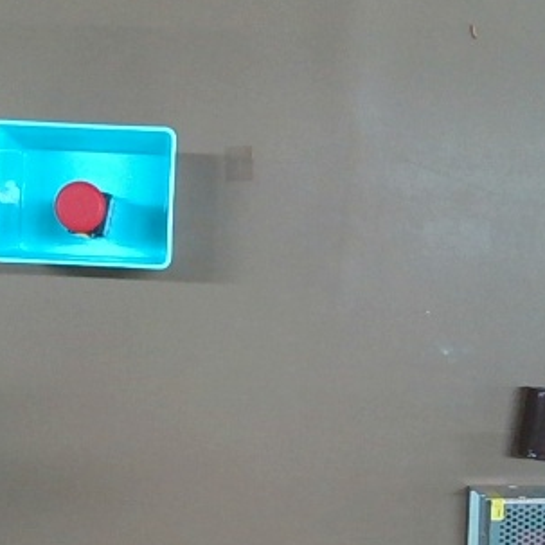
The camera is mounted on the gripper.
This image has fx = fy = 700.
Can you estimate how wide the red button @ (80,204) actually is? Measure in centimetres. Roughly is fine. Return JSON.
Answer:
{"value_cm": 4}
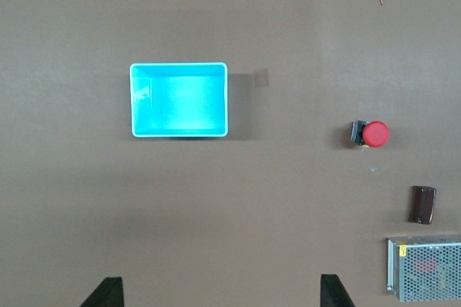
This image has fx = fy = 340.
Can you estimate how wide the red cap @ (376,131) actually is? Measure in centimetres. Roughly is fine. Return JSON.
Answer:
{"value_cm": 4}
